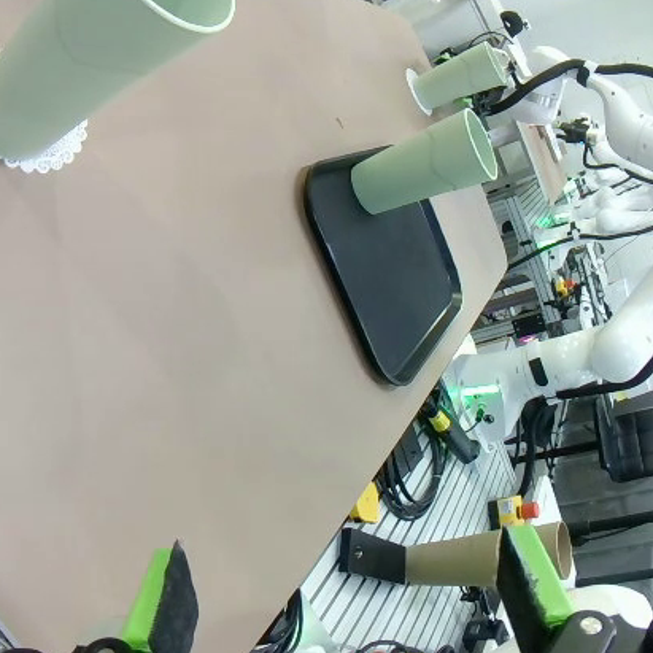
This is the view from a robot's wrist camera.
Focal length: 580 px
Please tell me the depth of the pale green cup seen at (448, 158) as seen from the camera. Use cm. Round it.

58 cm

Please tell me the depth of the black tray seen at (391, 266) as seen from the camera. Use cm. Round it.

71 cm

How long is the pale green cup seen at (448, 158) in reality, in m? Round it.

0.17 m

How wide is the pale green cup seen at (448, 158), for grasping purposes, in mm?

69 mm

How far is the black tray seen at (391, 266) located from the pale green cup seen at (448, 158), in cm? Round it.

17 cm

